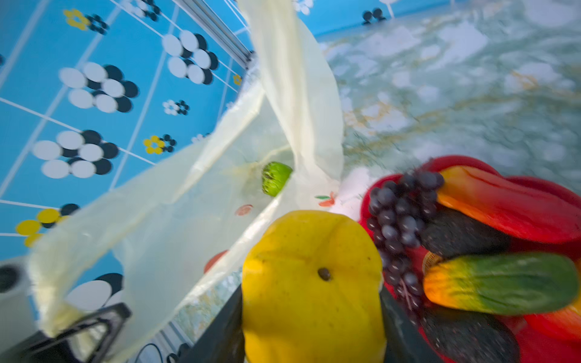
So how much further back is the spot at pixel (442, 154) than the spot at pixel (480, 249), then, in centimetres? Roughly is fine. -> 8 cm
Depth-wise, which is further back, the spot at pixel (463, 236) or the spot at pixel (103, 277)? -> the spot at pixel (103, 277)
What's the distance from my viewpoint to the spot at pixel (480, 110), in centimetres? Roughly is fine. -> 29 cm
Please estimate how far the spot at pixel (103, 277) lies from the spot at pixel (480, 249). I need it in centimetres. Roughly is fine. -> 75 cm
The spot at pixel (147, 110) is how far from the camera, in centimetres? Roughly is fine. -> 51 cm
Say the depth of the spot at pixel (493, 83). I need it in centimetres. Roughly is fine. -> 29 cm
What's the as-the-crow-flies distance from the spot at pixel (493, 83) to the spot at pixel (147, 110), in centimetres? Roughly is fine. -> 70 cm
